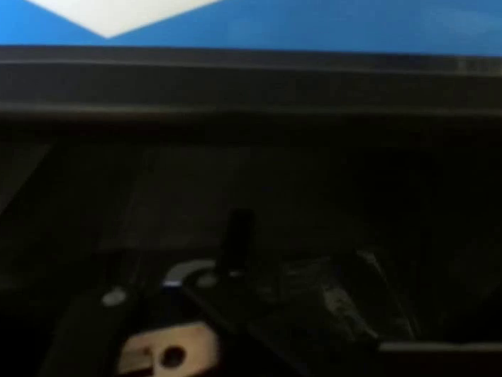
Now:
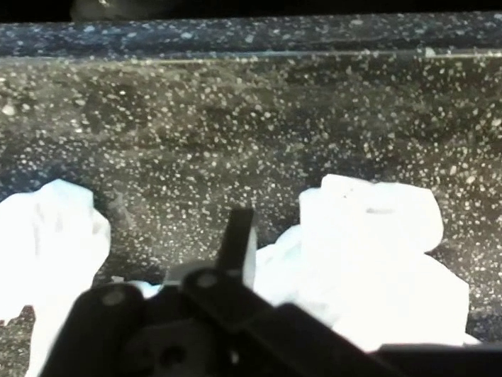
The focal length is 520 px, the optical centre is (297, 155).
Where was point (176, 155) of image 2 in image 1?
out of view
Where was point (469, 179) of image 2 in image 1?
out of view
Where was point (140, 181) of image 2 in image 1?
out of view
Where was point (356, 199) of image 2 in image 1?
out of view
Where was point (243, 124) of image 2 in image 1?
out of view
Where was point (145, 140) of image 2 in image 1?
out of view
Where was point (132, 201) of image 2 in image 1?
out of view
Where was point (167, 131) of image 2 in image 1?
out of view
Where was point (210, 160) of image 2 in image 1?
out of view
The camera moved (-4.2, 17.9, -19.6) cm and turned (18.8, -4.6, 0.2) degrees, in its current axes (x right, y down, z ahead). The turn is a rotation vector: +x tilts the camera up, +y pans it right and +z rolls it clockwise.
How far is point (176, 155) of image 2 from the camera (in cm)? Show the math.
Same point in image 1: out of view, so can't triangulate
Depth ≈ 23.6 cm
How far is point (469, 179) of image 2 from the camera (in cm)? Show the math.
Same point in image 1: out of view, so can't triangulate
Depth ≈ 23.4 cm
